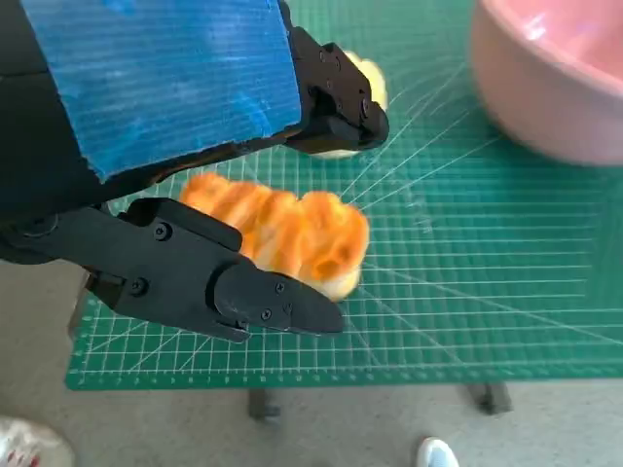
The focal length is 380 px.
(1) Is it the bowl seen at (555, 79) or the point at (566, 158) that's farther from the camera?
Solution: the point at (566, 158)
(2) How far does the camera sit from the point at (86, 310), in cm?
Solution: 22.0 cm
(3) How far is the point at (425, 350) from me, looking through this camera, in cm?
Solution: 22.0 cm
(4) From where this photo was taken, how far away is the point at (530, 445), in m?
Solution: 0.269 m
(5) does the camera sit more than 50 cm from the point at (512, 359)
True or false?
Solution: false
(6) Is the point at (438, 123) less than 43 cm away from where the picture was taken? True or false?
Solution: true
